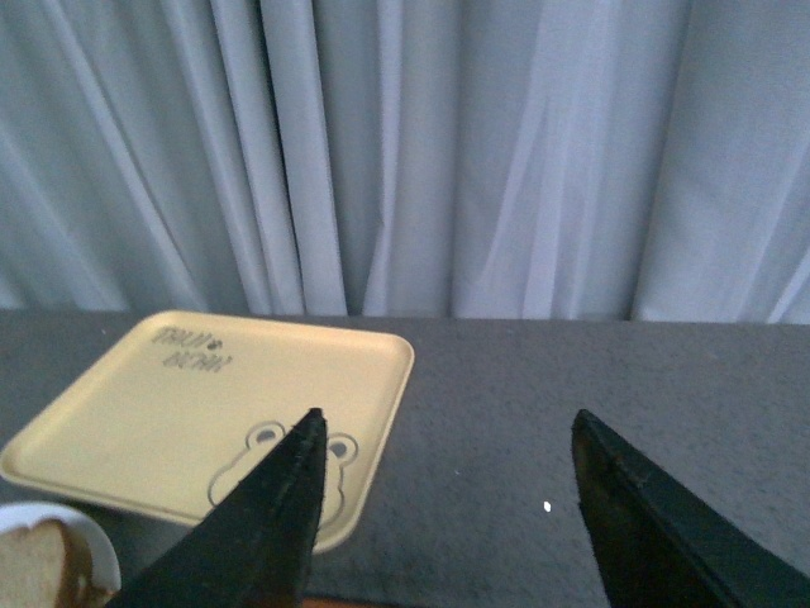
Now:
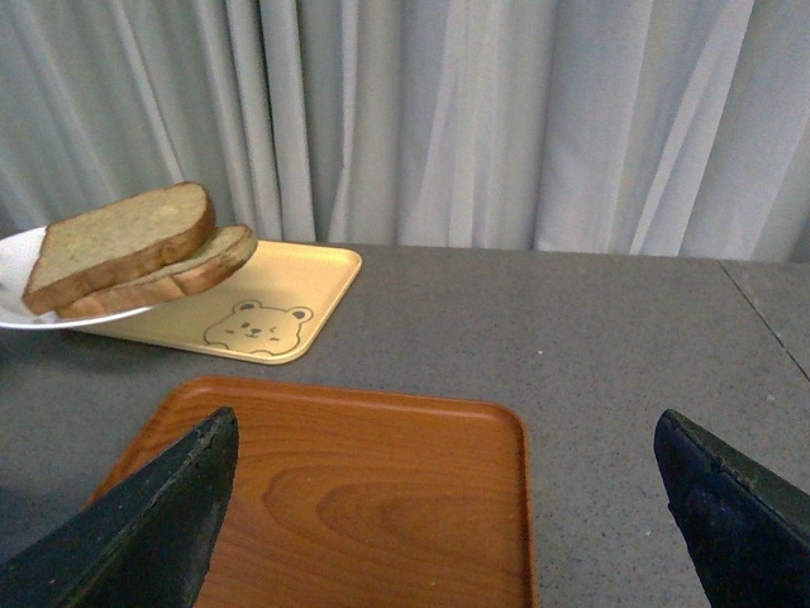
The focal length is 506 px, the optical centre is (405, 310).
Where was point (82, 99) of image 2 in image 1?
[37, 154]
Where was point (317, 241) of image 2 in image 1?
[348, 314]
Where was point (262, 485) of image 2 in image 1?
out of view
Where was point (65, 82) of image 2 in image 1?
[10, 135]
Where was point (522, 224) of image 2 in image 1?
[619, 288]
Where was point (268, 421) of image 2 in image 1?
out of view
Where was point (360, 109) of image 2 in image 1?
[404, 153]
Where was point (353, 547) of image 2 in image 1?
out of view
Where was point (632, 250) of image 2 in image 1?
[772, 318]
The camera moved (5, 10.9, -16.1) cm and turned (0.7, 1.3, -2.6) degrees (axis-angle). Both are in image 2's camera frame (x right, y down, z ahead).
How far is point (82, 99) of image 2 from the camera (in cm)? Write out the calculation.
Match in image 1: (37, 154)
Lens distortion: small
Corrected for the turn = (37, 154) rotated by (-0.7, -1.3, 2.6) degrees = (28, 141)
Shift in x = 28 − 82 = -54 px
Pixels from centre = 28 − 405 = -377 px
Depth = (focal length × move right − pixels from centre × move ahead) / shift = (506 × 5 − (-377) × (-16.1)) / (-54) = (2530 − 6069.7) / (-54) = -3539.7 / (-54) = 65.5 cm
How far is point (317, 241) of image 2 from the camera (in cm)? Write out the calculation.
Match in image 1: (348, 314)
Lens distortion: small
Corrected for the turn = (348, 314) rotated by (-0.7, -1.3, 2.6) degrees = (336, 317)
Shift in y = 317 − 241 = 76 px
Pixels from centre = 317 − 310 = 7 px
Depth = (focal length × move down − pixels from centre × move ahead) / shift = (506 × 10.9 − 7 × (-16.1)) / 76 = (5515.4 − (-112.7)) / 76 = 5628.1 / 76 = 74.1 cm
